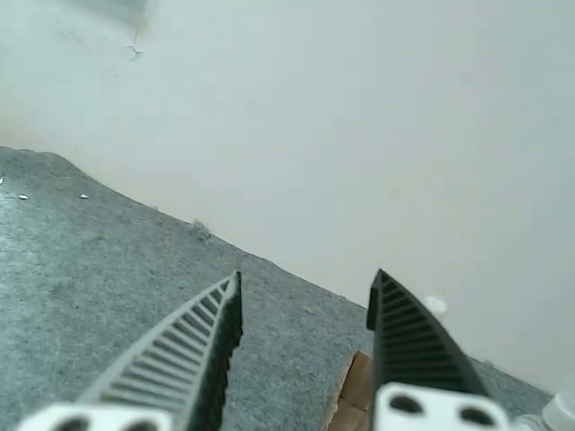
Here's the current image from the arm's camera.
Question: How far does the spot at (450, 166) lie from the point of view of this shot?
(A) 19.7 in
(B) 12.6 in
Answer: (A)

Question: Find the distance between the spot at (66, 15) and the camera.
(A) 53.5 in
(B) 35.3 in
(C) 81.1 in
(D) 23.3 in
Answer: (D)

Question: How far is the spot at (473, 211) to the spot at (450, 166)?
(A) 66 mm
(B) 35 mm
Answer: (A)

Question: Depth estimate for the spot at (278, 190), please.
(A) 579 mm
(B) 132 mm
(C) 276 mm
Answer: (A)

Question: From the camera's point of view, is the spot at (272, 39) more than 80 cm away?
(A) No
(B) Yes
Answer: (A)

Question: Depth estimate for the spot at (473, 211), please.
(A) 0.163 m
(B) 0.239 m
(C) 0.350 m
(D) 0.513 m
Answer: (D)

